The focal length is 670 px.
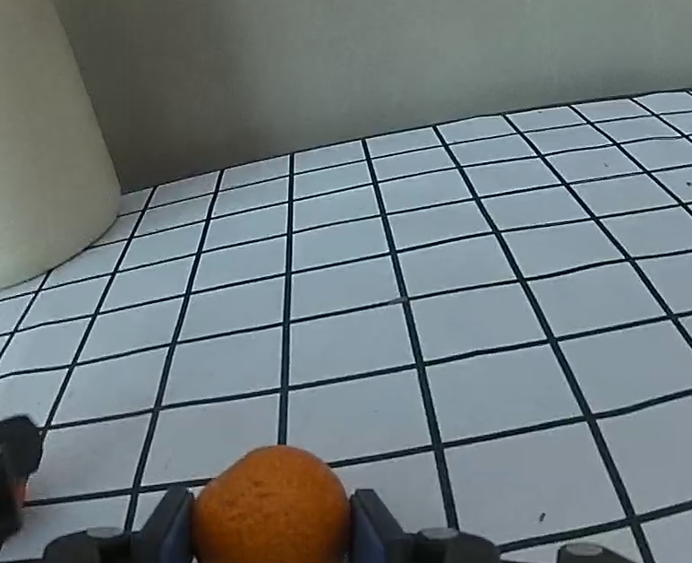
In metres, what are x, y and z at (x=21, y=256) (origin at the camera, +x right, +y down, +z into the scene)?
(-0.179, -0.017, 0.341)

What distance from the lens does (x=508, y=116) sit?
0.419 metres

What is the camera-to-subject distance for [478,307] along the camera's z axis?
0.248 metres

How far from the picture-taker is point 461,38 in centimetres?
42.9

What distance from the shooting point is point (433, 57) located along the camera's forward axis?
1.427 ft

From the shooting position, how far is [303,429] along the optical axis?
20.8cm

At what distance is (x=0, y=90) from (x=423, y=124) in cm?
27.6

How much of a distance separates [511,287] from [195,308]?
0.440ft

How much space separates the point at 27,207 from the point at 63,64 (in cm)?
8.4

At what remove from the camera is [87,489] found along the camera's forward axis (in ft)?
0.653

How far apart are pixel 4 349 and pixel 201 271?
10.4 cm

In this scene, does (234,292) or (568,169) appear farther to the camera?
(568,169)

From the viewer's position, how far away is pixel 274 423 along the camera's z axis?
0.213 meters

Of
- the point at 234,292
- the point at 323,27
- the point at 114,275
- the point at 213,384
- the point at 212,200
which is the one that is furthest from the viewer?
the point at 323,27

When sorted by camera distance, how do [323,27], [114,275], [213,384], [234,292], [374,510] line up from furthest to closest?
[323,27] → [114,275] → [234,292] → [213,384] → [374,510]

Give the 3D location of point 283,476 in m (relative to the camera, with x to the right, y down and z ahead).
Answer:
(-0.012, 0.038, 0.126)

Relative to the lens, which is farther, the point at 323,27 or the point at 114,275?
the point at 323,27

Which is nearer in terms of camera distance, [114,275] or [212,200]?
[114,275]

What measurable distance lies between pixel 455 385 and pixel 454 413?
1.4cm

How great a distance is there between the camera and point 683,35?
16.77 inches

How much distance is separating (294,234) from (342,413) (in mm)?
136

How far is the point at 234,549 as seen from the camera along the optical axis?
0.388ft

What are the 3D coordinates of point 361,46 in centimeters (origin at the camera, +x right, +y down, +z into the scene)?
(1.2, -15.7, 42.9)
